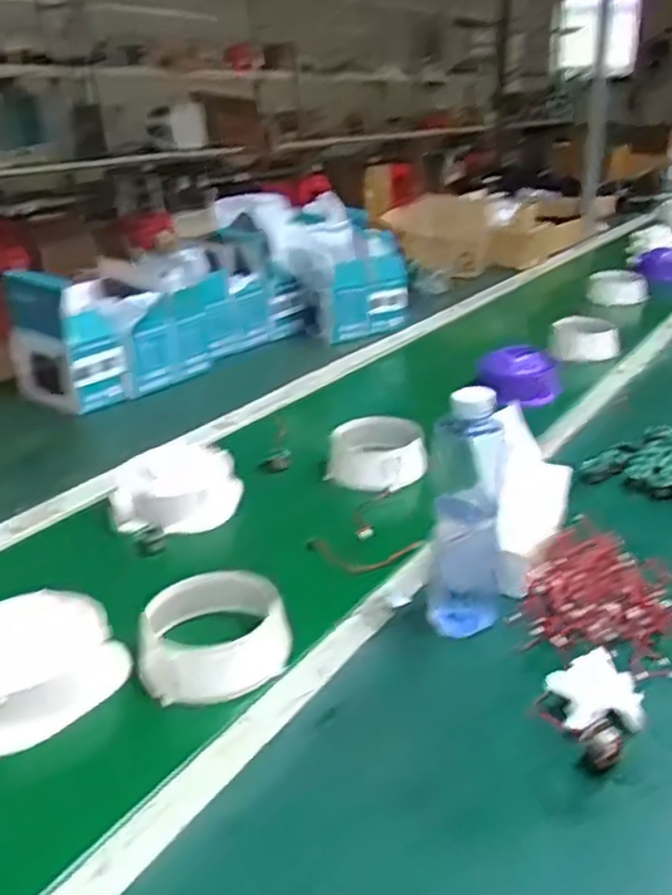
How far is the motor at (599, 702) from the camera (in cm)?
65.0
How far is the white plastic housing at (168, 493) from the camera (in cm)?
96.8
